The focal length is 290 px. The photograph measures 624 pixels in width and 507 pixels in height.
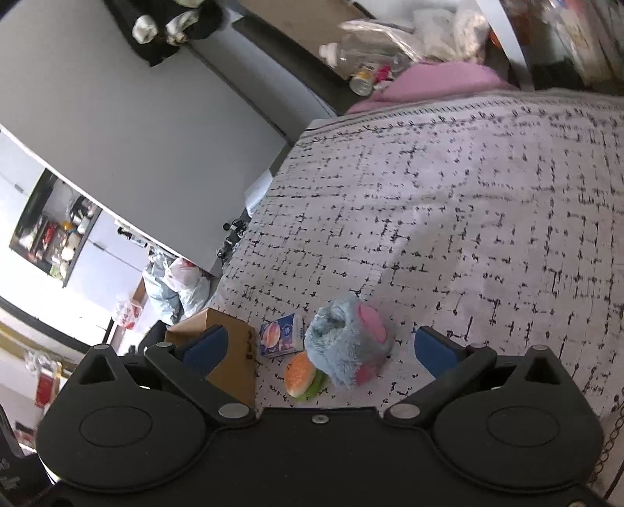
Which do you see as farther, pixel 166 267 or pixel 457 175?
pixel 166 267

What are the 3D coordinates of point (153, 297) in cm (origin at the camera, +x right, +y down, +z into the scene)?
(-99.6, 24.2, 153.6)

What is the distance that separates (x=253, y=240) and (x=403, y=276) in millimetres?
342

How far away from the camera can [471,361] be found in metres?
0.074

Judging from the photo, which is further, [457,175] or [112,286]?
[112,286]

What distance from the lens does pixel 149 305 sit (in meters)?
2.068

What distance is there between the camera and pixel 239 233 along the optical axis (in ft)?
4.603

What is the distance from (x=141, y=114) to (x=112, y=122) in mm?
154

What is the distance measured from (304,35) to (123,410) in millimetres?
826

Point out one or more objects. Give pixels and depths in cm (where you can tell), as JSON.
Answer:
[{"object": "shelf clutter", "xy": [55, 238]}, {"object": "blue fuzzy plush", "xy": [347, 343], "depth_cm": 25.7}, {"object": "box", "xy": [230, 351]}, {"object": "small packet", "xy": [281, 335], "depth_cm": 38.6}]

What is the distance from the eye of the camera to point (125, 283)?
216.1 centimetres

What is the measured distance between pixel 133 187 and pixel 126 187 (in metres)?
0.037

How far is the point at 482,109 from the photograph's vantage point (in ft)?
1.145

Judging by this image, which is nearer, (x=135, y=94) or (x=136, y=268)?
(x=135, y=94)

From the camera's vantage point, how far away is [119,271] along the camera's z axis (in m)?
2.111

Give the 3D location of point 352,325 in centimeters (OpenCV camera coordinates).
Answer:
(3.0, 6.3, 26.4)

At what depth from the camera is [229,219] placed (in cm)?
152.5

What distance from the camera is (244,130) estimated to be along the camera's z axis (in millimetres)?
1484
